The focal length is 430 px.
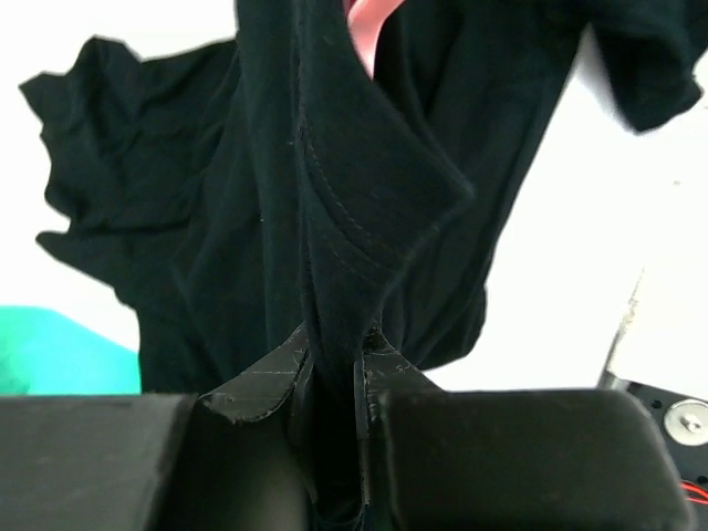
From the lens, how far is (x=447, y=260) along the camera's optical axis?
0.256m

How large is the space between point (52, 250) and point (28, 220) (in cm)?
6.5

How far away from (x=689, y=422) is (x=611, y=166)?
17.0 cm

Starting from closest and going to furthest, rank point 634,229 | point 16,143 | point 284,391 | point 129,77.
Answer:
point 284,391 → point 634,229 → point 129,77 → point 16,143

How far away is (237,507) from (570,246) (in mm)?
270

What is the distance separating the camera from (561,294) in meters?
0.275

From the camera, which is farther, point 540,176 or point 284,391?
point 540,176

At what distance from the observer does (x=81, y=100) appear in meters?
0.303

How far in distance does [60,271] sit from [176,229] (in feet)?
0.420

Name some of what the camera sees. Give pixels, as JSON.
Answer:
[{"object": "hanger", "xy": [358, 29]}, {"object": "t-shirt", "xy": [333, 199]}]

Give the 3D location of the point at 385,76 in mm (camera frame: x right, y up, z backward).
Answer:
(15, 104, -229)

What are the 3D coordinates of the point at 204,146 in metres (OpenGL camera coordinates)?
(-0.105, 0.086, -0.296)

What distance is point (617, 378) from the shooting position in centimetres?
27.6

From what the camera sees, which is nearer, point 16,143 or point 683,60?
point 683,60

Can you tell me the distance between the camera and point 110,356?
35.5cm

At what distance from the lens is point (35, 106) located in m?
0.325

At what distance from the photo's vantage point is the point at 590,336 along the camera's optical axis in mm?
276

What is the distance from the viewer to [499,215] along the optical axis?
256 millimetres
